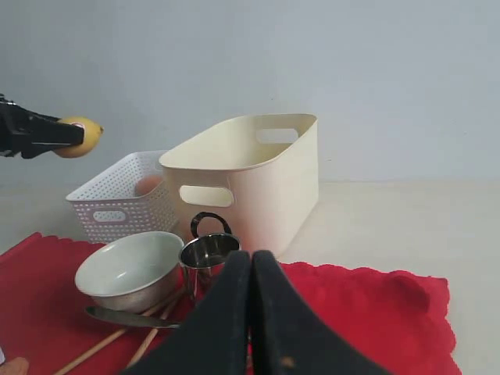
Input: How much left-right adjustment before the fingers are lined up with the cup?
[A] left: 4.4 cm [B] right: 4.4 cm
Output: A
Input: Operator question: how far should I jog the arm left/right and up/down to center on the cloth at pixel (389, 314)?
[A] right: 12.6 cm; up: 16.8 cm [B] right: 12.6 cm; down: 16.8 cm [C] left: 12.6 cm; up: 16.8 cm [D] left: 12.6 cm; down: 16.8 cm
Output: B
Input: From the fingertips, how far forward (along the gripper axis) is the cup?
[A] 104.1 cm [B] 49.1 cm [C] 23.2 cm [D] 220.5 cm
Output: C
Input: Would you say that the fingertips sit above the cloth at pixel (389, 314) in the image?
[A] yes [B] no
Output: A
